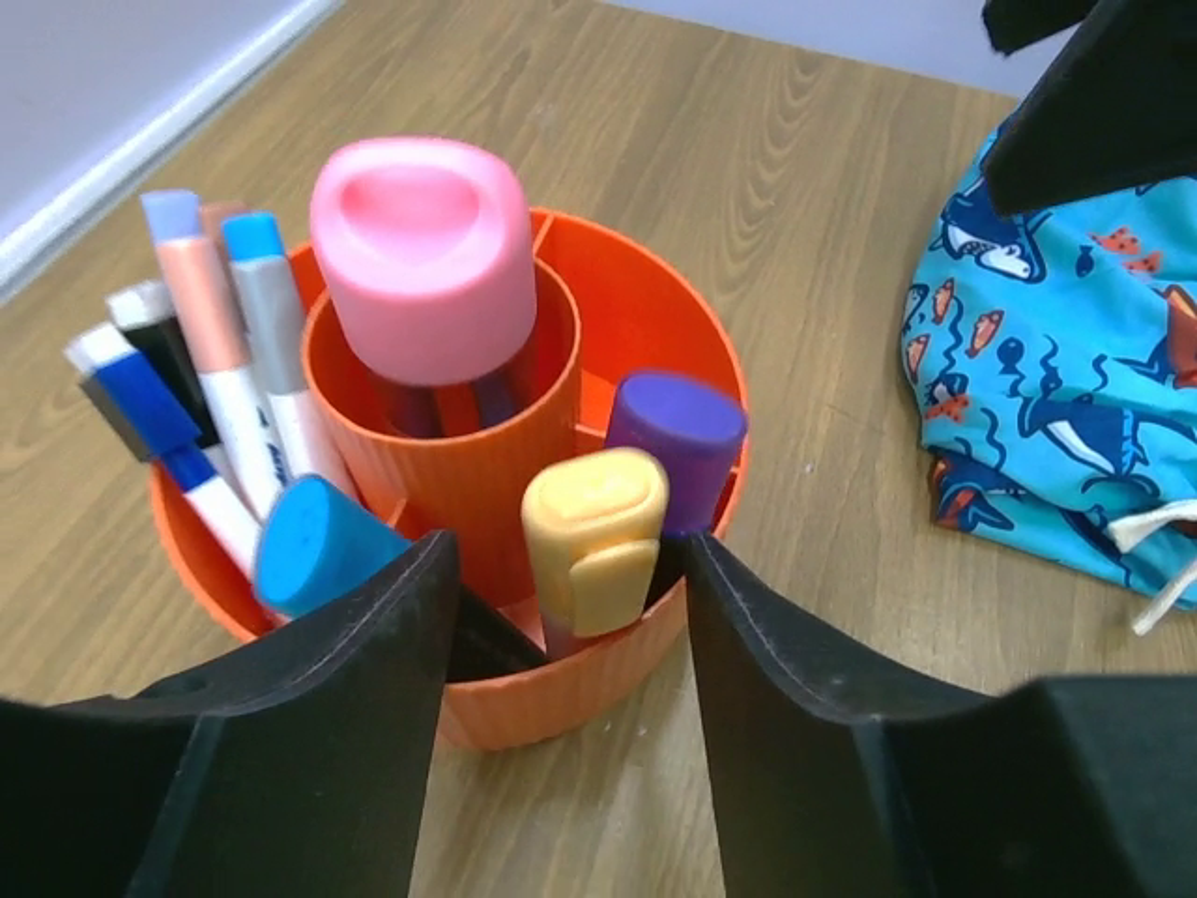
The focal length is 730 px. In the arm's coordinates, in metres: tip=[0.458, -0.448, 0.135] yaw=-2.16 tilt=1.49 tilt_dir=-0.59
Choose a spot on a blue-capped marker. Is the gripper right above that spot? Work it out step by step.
Blue-capped marker: pixel (322, 547)
Spot straight below the gripper: (572, 550)
Offset right in the image ≈ -0.043 m
Offset up in the image ≈ -0.009 m
Image right, in the arm's axes = (cos(yaw), sin(yaw)) = (cos(-2.16), sin(-2.16)) = (-0.556, -0.831)
Image up, in the arm's axes = (-sin(yaw), cos(yaw)) = (0.831, -0.556)
Move = offset right · image right + offset up · image up = -0.043 · (-0.556, -0.831) + (-0.009) · (0.831, -0.556) = (0.016, 0.041) m
Target = tip + move = (0.458, -0.448) + (0.016, 0.041) = (0.474, -0.407) m
Length of the move = √(0.016² + 0.041²) = 0.044 m
Lined up (within 0.02 m)? 0.044 ≥ 0.02, so no
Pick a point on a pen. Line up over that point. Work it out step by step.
Pen: pixel (189, 260)
Spot straight below the gripper: (572, 550)
Offset right in the image ≈ -0.087 m
Offset up in the image ≈ 0.060 m
Image right, in the arm's axes = (cos(yaw), sin(yaw)) = (cos(-2.16), sin(-2.16)) = (-0.556, -0.831)
Image up, in the arm's axes = (-sin(yaw), cos(yaw)) = (0.831, -0.556)
Move = offset right · image right + offset up · image up = -0.087 · (-0.556, -0.831) + 0.060 · (0.831, -0.556) = (0.098, 0.039) m
Target = tip + move = (0.458, -0.448) + (0.098, 0.039) = (0.556, -0.409) m
Length of the move = √(0.098² + 0.039²) = 0.105 m
Lined up to begin with (within 0.02 m)? 0.105 ≥ 0.02, so no
